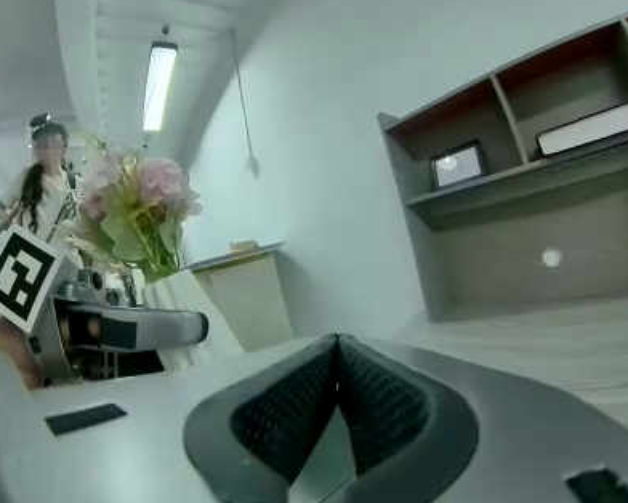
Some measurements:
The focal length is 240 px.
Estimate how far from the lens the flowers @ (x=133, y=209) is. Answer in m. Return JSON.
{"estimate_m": 0.157}
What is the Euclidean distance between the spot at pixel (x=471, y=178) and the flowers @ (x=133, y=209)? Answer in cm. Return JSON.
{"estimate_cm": 67.2}
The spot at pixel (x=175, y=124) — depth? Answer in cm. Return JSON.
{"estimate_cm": 244.3}
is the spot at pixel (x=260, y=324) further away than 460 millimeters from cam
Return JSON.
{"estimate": true}
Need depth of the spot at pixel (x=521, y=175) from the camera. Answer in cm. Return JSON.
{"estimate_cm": 44.3}
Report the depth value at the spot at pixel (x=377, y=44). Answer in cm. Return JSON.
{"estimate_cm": 66.1}
